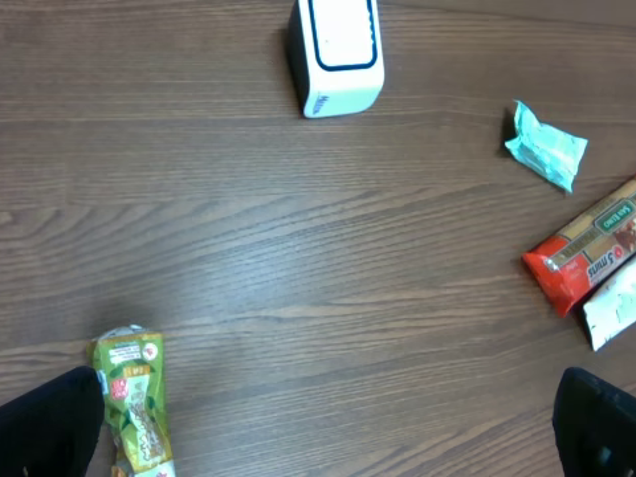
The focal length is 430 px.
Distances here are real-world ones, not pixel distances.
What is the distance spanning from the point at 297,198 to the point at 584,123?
1.534 feet

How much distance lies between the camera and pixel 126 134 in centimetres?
43.9

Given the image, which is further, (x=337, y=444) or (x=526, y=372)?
(x=526, y=372)

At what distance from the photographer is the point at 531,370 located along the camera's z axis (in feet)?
1.709

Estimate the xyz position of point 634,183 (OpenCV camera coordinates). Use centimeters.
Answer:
(45.4, -7.9, 60.9)

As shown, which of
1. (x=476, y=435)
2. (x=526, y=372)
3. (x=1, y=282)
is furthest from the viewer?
(x=526, y=372)

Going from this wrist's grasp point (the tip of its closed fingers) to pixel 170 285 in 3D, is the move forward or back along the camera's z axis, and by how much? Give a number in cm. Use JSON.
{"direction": "forward", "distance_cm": 32.6}

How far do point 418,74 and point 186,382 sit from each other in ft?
1.512

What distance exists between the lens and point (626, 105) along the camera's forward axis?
2.202 feet

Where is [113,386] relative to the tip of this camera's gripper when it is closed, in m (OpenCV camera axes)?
(-0.165, 0.085, 0.250)

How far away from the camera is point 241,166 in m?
0.467

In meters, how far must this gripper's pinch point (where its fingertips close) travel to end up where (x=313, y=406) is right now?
0.368

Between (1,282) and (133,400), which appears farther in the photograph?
(1,282)

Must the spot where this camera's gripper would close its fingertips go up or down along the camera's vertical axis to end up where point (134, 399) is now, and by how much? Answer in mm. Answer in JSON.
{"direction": "down", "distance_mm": 96}

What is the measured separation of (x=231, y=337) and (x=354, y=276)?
0.485 ft

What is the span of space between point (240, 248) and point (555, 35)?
0.591m

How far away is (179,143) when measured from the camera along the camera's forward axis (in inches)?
17.82

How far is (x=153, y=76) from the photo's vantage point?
0.459 m

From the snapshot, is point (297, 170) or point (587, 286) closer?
point (297, 170)

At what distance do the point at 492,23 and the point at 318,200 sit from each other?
1.295 ft

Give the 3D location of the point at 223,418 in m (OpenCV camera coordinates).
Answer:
(-0.091, 0.172, 0.410)

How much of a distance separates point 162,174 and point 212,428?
0.255 m

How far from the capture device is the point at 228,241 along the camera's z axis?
1.464ft

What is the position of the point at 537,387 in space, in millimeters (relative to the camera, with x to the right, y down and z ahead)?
(268, 182, 519)

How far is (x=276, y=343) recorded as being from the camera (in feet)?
1.441

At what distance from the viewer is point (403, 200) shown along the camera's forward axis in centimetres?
51.7

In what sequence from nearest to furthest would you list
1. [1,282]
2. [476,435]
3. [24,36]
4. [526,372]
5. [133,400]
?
[133,400] → [1,282] → [24,36] → [476,435] → [526,372]
